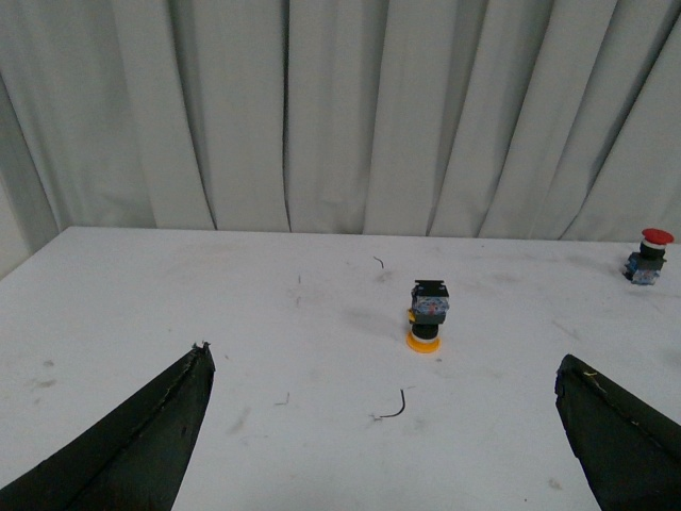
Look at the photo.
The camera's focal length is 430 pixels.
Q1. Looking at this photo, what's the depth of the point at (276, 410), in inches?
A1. 15.7 inches

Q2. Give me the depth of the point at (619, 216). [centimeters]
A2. 68.5 centimeters

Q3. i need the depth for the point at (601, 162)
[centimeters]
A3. 63.3 centimeters

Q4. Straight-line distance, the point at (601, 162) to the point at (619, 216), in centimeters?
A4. 11.1 centimeters

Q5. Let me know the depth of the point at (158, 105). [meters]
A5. 0.565 meters

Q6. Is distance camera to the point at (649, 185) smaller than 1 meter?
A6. yes

